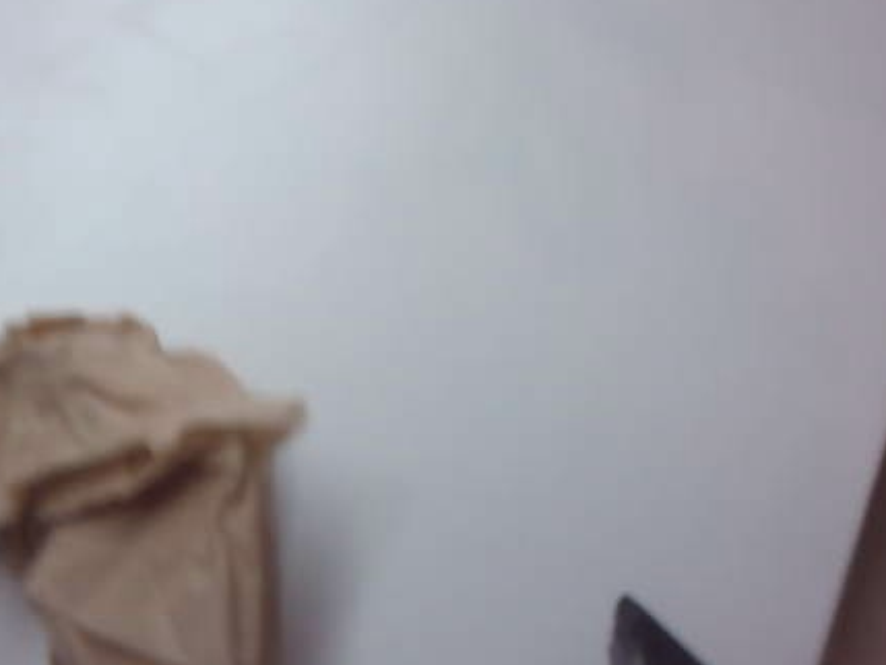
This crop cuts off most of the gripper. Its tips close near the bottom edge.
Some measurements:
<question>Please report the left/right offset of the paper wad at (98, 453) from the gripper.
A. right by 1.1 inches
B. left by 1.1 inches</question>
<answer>B</answer>
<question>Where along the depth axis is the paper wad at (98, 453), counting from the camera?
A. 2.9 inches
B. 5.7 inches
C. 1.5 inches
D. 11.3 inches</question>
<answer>B</answer>
